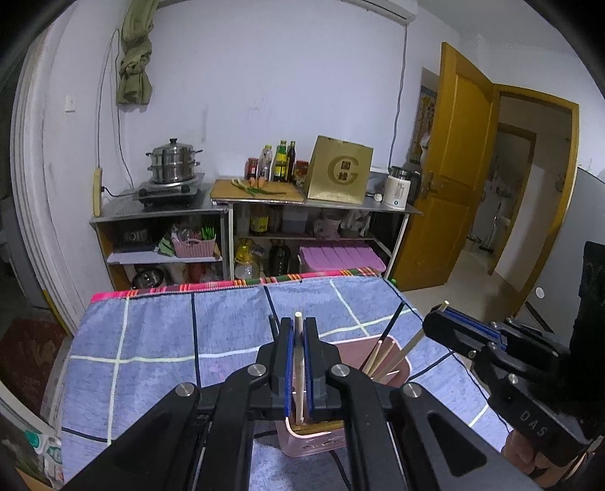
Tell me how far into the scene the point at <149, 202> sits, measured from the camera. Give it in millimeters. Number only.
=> 898
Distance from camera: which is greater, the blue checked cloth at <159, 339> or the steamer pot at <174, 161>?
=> steamer pot
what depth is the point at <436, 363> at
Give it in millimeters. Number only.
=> 382
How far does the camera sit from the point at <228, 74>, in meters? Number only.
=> 0.986
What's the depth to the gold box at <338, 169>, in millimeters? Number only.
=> 1036
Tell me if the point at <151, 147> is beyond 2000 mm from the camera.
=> No
